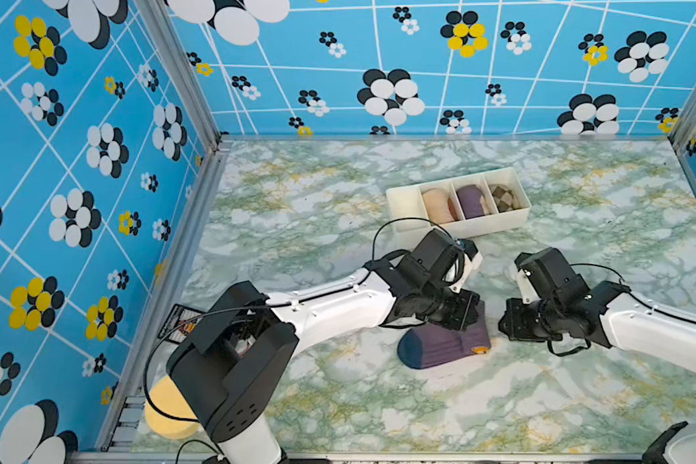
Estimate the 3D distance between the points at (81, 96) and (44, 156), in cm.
12.9
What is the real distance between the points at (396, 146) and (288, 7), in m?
0.405
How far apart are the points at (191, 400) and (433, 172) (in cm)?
78.2
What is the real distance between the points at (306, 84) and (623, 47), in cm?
72.1
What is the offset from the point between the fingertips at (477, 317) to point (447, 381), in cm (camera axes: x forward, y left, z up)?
-0.4, 5.3, -11.1
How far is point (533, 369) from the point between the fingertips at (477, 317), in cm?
14.0
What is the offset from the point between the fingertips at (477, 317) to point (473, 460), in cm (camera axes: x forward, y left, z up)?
-6.3, 1.5, -21.5
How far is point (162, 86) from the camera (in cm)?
105.0
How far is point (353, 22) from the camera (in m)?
1.030
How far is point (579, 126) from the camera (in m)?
1.248
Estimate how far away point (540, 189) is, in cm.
112.4
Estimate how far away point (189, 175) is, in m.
1.171
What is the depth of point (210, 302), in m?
0.951
